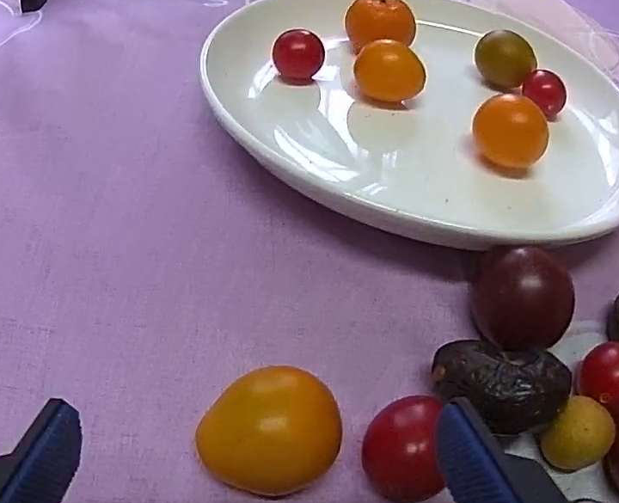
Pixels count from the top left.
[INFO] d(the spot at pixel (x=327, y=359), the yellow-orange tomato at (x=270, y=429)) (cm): 5
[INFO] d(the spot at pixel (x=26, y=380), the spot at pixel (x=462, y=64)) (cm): 32
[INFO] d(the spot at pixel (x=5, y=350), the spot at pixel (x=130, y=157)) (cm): 11
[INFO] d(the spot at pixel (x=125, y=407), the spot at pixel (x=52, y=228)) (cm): 9
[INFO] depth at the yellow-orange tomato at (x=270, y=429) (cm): 13
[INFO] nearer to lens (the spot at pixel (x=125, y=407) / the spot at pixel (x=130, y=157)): spot at pixel (x=125, y=407)
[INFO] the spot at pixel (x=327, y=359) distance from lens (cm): 18
